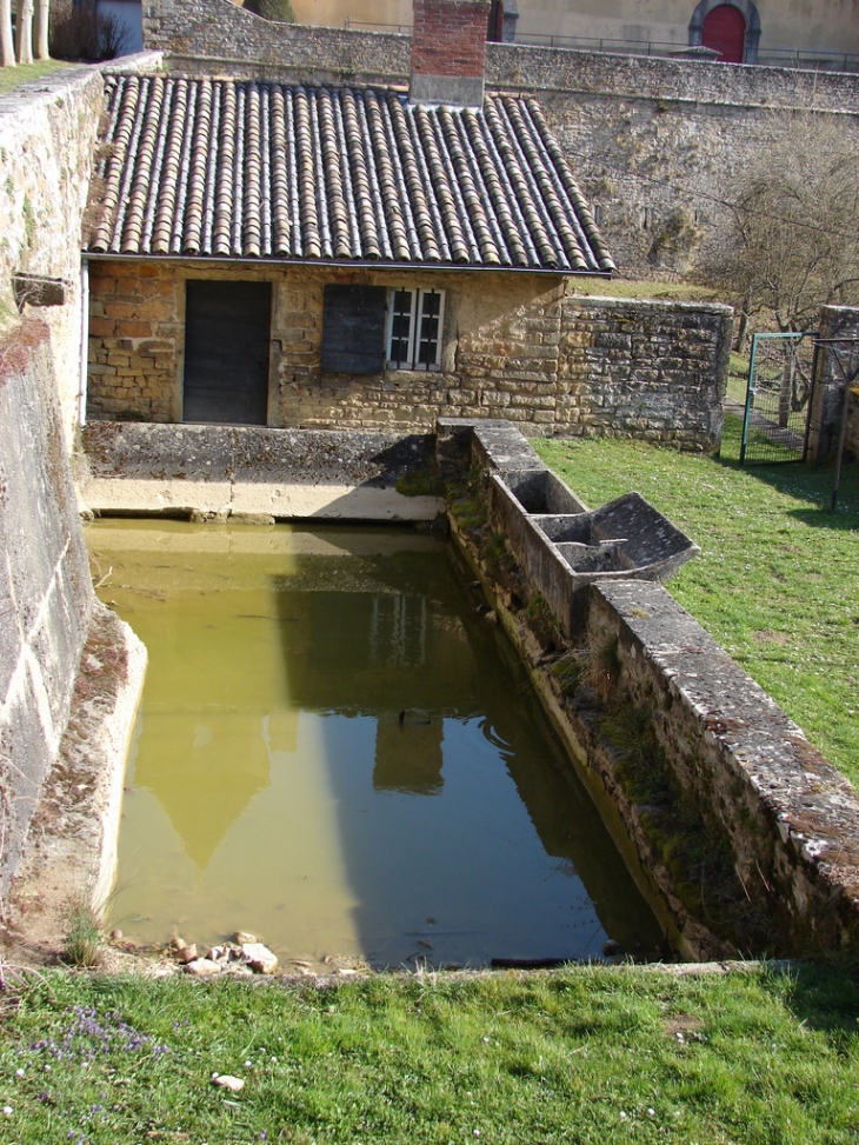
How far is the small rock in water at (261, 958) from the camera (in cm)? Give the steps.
Endpoints: (242, 944), (273, 971)
True span ~ 18.6 cm
Span in pixels = sqrt((273 - 242)**2 + (971 - 944)**2) = 41 px
Focal length ~ 1160 px
Distance from the camera = focal length * true span / span in pixels = 1160 * 18.6 / 41 = 526.2 cm
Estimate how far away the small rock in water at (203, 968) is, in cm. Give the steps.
Endpoints: (184, 968), (221, 968)
True span ~ 15.7 cm
Span in pixels = 221 - 184 = 37 px
Distance from the camera = focal length * true span / span in pixels = 1160 * 15.7 / 37 = 492.2 cm
